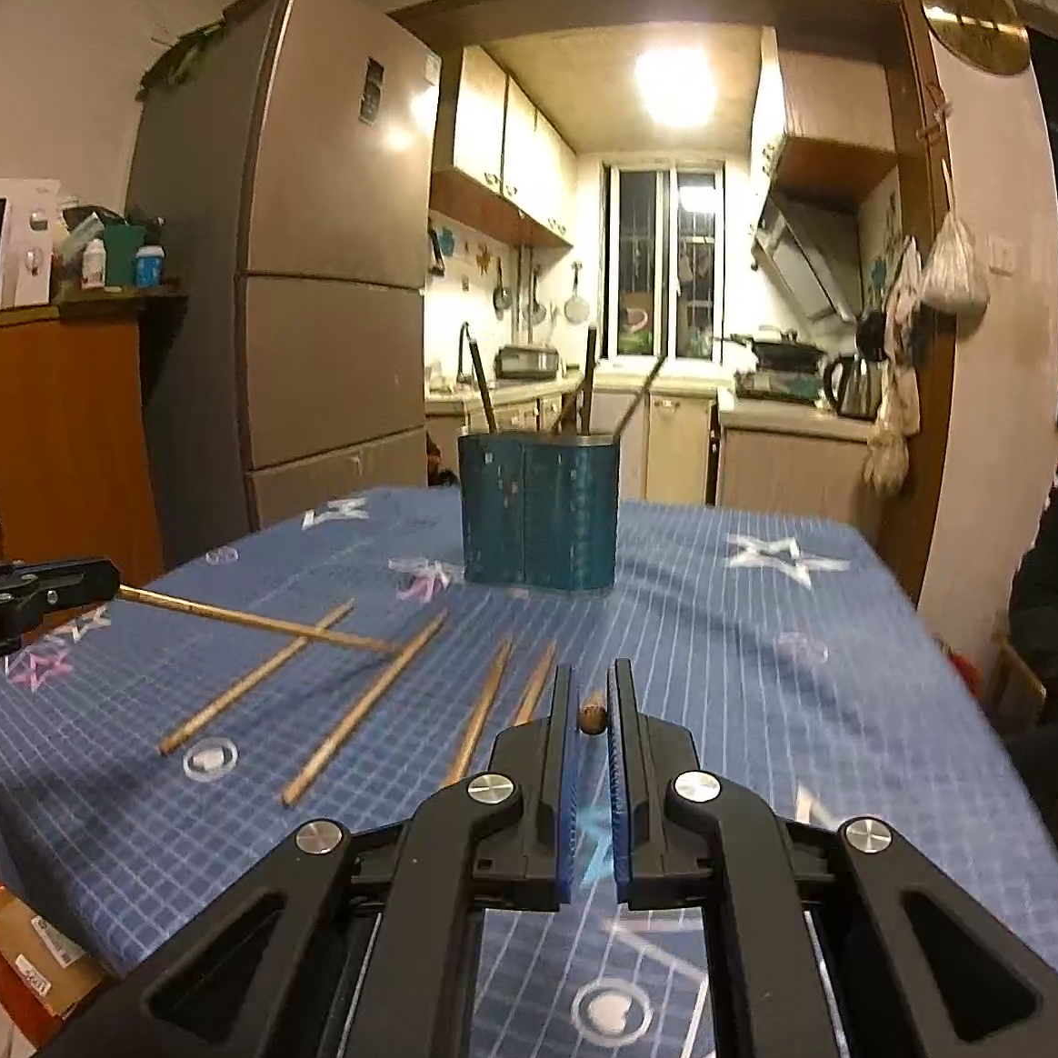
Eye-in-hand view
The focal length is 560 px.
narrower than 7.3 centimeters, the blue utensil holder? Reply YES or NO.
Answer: NO
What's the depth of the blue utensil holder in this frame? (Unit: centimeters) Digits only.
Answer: 48.7
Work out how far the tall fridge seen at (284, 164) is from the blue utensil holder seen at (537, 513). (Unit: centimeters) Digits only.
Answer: 86.4
